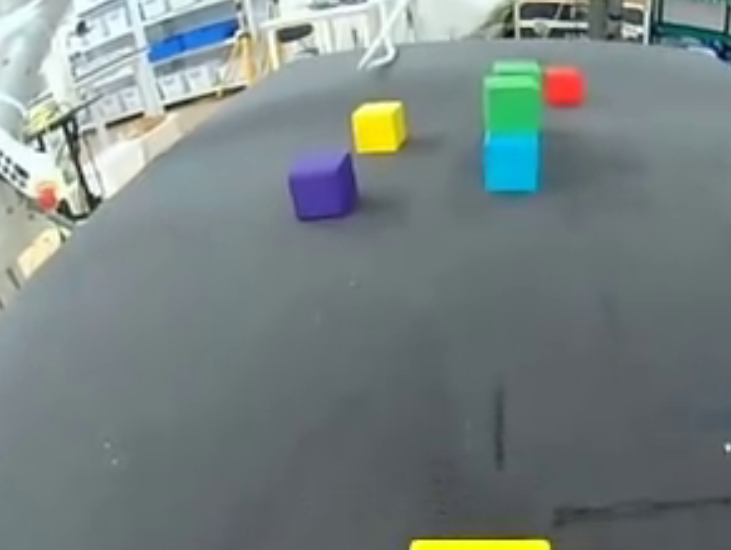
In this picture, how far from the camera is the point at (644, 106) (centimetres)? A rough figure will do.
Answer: 43 centimetres
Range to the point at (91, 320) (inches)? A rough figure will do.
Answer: 11 inches
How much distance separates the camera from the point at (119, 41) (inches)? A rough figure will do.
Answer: 174 inches
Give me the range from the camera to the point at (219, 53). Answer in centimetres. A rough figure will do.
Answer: 440 centimetres
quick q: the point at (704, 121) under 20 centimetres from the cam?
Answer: No
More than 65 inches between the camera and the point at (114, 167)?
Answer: Yes
